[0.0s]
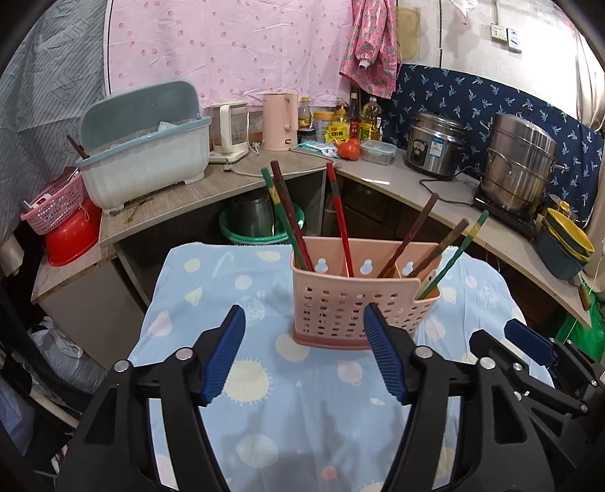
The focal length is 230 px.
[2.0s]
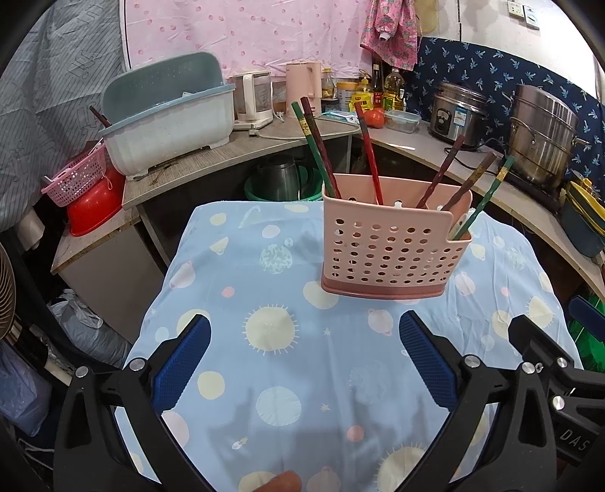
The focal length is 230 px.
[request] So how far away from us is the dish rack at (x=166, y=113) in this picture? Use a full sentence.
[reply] From where the picture was taken, the dish rack at (x=166, y=113) is about 44.5 cm away.
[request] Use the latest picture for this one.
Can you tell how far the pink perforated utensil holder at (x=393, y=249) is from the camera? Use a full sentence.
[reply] The range from the camera to the pink perforated utensil holder at (x=393, y=249) is 24.5 cm.
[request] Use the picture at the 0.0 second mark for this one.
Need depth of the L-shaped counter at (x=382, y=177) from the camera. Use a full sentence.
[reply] The L-shaped counter at (x=382, y=177) appears at a camera distance of 77.9 cm.
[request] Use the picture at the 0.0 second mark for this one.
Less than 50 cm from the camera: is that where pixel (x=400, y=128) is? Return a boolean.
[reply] false
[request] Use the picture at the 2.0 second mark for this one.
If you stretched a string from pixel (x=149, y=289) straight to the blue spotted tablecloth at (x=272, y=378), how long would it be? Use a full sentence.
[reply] Taking depth into account, pixel (x=149, y=289) and the blue spotted tablecloth at (x=272, y=378) are 62.9 cm apart.
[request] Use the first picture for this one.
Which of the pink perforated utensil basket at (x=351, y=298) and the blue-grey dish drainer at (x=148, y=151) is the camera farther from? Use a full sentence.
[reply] Comparing the blue-grey dish drainer at (x=148, y=151) and the pink perforated utensil basket at (x=351, y=298), the more distant object is the blue-grey dish drainer.
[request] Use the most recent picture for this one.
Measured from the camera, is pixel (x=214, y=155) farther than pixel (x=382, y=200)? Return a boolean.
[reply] true
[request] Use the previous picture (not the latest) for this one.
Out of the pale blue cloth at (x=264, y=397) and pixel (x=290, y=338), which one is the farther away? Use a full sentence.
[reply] Of the pale blue cloth at (x=264, y=397) and pixel (x=290, y=338), the camera is farther from pixel (x=290, y=338).
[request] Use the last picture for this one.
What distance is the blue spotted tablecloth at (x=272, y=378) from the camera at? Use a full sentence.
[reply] In camera coordinates, the blue spotted tablecloth at (x=272, y=378) has a depth of 22.9 cm.
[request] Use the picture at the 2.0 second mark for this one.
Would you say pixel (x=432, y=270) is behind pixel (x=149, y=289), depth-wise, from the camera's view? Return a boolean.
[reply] false
